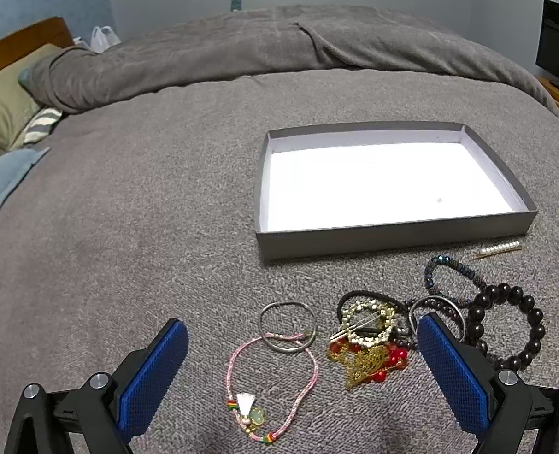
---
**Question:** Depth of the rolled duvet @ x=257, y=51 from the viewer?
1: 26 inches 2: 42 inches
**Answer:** 1

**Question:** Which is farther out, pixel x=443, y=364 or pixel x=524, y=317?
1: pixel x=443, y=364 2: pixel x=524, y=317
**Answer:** 2

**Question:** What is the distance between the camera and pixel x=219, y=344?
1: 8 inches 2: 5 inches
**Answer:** 1

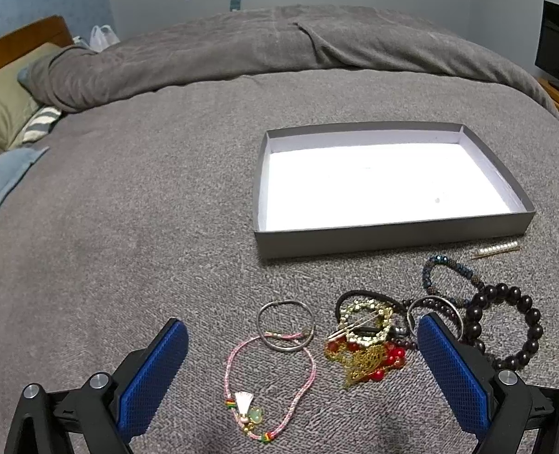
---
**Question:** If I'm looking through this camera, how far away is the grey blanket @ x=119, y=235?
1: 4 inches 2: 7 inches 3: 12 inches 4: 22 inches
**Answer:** 3

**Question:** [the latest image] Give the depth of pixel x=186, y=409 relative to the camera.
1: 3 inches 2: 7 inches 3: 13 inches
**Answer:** 2

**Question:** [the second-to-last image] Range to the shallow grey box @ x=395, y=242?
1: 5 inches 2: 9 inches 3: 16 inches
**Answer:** 2

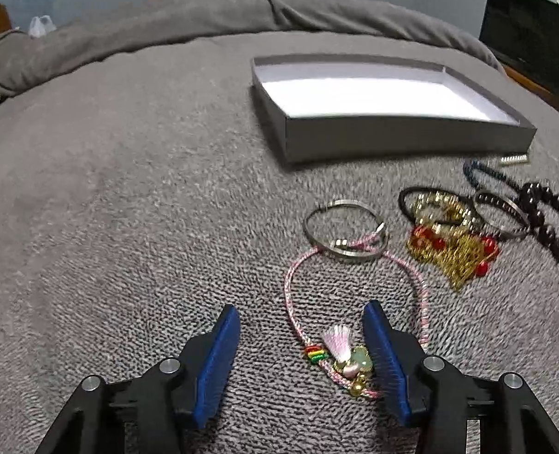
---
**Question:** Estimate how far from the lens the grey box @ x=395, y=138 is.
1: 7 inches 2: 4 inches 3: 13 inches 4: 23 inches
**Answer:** 1

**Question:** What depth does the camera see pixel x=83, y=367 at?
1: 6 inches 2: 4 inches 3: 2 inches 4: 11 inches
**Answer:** 2

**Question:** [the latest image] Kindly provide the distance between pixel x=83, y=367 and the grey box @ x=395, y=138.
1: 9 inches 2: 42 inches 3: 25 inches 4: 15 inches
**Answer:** 1

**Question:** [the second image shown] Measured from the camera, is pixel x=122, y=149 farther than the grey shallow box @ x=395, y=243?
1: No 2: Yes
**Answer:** 2

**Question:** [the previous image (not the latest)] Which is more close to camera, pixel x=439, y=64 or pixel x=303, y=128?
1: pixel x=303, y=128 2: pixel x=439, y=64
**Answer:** 1

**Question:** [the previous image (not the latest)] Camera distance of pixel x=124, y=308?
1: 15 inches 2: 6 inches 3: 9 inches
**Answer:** 3

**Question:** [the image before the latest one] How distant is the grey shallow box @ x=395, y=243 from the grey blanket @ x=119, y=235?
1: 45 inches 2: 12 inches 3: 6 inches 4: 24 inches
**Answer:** 2

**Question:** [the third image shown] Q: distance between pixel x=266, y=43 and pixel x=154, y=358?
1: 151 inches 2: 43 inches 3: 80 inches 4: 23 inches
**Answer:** 4

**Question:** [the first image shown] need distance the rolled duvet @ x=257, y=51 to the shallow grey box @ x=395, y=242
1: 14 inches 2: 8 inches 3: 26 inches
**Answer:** 3

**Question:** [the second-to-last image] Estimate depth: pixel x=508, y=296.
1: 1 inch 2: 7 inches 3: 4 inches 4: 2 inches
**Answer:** 2

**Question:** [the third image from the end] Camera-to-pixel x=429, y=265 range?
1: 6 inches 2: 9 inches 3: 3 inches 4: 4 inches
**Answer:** 2

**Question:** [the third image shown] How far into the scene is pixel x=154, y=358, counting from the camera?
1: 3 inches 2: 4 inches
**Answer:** 2

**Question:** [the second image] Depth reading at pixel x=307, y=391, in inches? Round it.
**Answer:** 7 inches.

